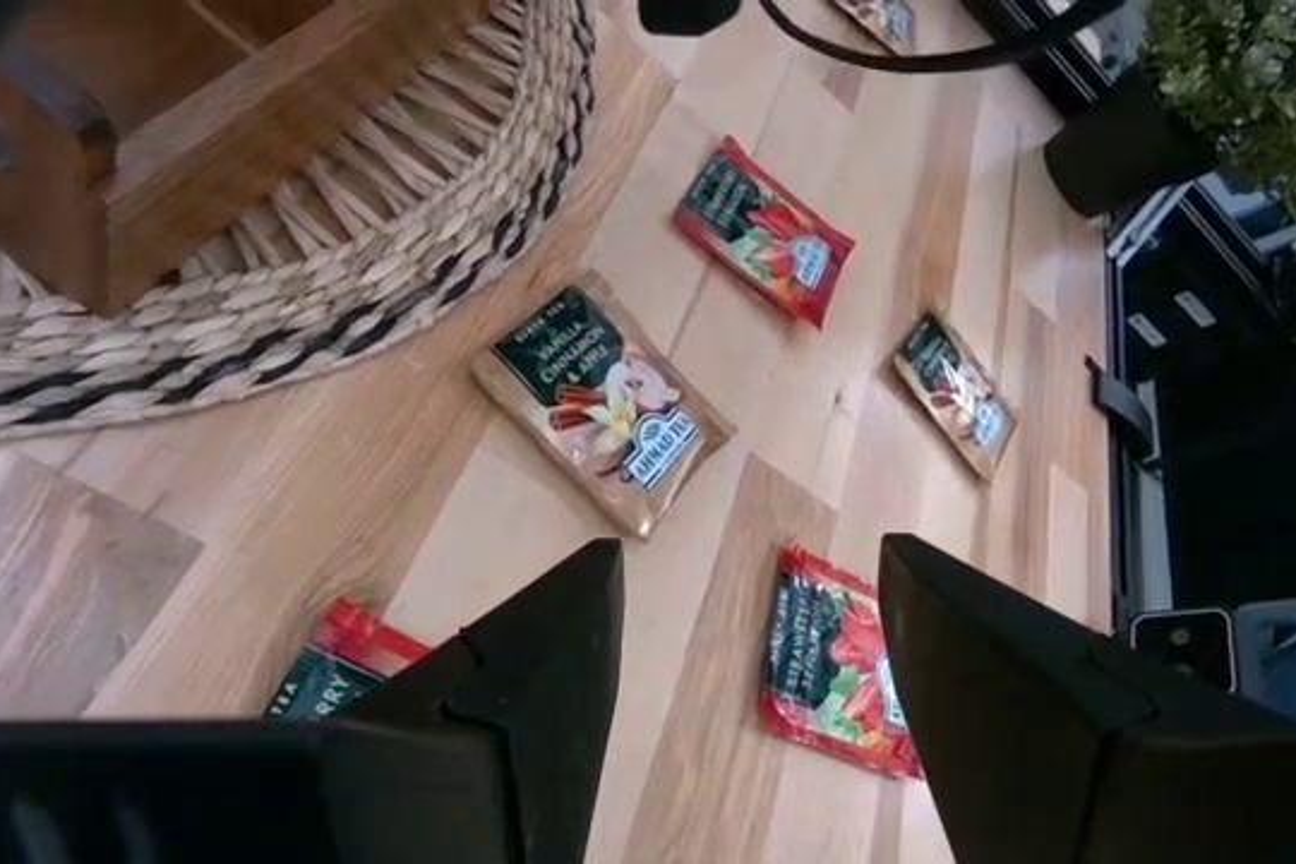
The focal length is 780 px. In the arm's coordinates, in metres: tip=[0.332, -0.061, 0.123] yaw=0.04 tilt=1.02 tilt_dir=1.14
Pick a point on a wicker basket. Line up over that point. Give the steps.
Wicker basket: pixel (418, 207)
Where the gripper would land: (439, 708)
Gap right in the picture ≈ -0.034 m
Gap up in the picture ≈ 0.140 m
Picture right, in the arm's axes = (cos(yaw), sin(yaw)) = (cos(0.04), sin(0.04)) = (0.999, 0.040)
Picture up, in the arm's axes = (-sin(yaw), cos(yaw)) = (-0.040, 0.999)
Move = gap right × picture right + gap up × picture up = -0.034 × (0.999, 0.040) + 0.140 × (-0.040, 0.999) = (-0.040, 0.139) m
Goal = tip + move = (0.332, -0.061) + (-0.040, 0.139) = (0.292, 0.078) m
Distance to move = √((-0.040)² + 0.139²) = 0.145 m
Lined up before moving (within 0.02 m)? 0.145 ≥ 0.02, so no
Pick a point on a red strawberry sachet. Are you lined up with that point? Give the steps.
Red strawberry sachet: pixel (742, 217)
Where the gripper would land: (439, 708)
Gap right in the picture ≈ 0.089 m
Gap up in the picture ≈ 0.203 m
Picture right, in the arm's axes = (cos(yaw), sin(yaw)) = (cos(0.04), sin(0.04)) = (0.999, 0.040)
Picture up, in the arm's axes = (-sin(yaw), cos(yaw)) = (-0.040, 0.999)
Move = gap right × picture right + gap up × picture up = 0.089 × (0.999, 0.040) + 0.203 × (-0.040, 0.999) = (0.081, 0.206) m
Goal = tip + move = (0.332, -0.061) + (0.081, 0.206) = (0.413, 0.145) m
Distance to move = √(0.081² + 0.206²) = 0.221 m
Lined up (within 0.02 m)? 0.221 ≥ 0.02, so no
